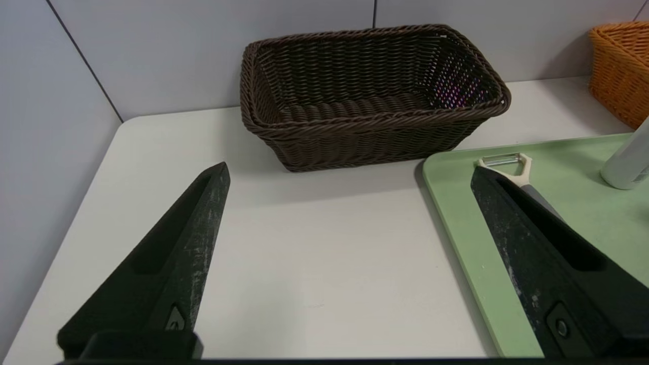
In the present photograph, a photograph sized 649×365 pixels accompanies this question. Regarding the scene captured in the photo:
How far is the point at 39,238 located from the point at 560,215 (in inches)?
22.03

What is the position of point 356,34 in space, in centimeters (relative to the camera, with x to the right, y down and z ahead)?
(4.5, -20.8, 45.1)

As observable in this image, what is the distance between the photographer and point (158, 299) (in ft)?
0.218

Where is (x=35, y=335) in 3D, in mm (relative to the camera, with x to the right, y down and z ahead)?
(-266, 139, 298)

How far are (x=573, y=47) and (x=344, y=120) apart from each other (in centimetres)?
45.0

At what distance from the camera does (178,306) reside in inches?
3.00

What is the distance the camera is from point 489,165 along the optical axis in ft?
1.366

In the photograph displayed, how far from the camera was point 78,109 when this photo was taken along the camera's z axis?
424 millimetres

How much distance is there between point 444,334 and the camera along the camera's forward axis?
28.6 centimetres

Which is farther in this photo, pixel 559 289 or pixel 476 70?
pixel 476 70

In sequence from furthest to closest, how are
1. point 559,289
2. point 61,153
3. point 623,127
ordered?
1. point 623,127
2. point 61,153
3. point 559,289

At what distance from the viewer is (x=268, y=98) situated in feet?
1.490

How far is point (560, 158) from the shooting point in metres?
0.423

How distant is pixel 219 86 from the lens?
1.645ft

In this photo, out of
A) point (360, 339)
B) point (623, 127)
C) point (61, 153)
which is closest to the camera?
point (360, 339)

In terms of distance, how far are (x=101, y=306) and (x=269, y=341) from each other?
0.824 feet

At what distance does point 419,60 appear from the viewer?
486 mm

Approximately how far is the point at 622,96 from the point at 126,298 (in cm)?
63.0

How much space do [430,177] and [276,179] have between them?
19.4 centimetres

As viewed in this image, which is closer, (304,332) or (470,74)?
(304,332)

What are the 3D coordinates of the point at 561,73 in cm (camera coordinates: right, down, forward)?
(40.9, -19.1, 55.7)

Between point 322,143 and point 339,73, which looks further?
point 339,73

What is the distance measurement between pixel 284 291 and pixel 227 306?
2.18 inches
